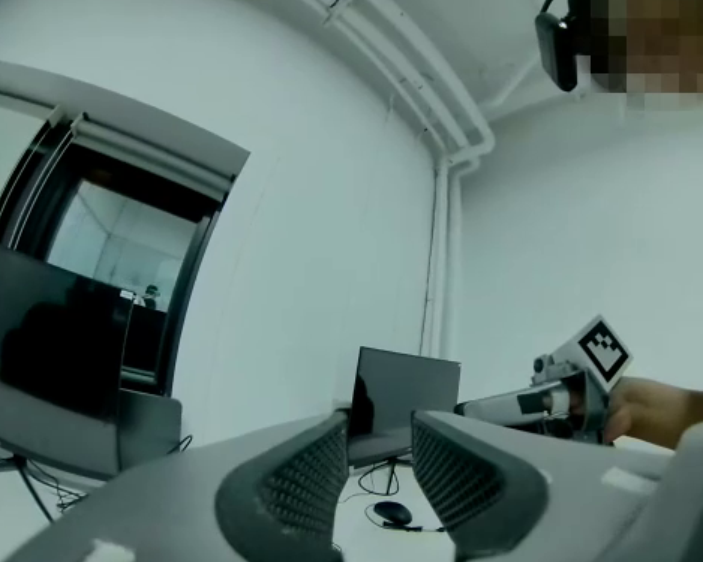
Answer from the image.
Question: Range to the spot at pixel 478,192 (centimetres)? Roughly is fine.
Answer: About 155cm.

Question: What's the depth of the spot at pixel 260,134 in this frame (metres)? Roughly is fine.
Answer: 0.76m.

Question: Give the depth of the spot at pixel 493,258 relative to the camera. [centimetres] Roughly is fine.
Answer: Close to 130cm.

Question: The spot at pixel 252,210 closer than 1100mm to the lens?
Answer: yes

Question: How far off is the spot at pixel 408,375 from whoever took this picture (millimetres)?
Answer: Around 725mm.

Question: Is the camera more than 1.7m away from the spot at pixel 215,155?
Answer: no

